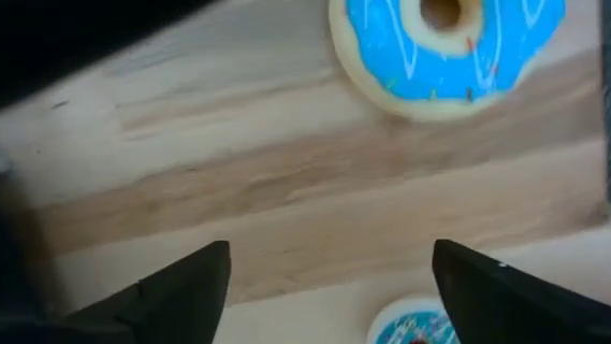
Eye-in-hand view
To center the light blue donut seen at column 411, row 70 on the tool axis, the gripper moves 2.9 cm right and 5.6 cm up.
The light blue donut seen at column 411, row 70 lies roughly 7.3 cm from the fingertips.
